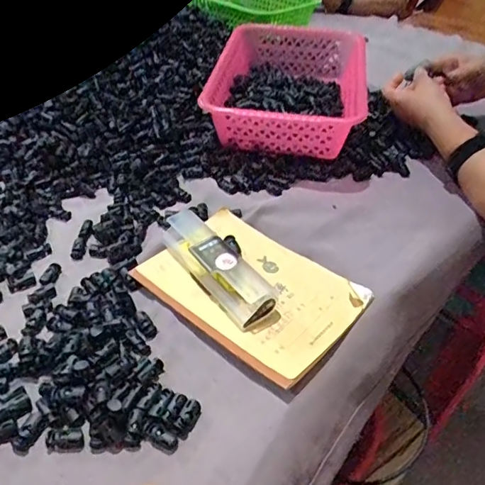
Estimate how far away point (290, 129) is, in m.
0.662
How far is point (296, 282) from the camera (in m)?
0.473
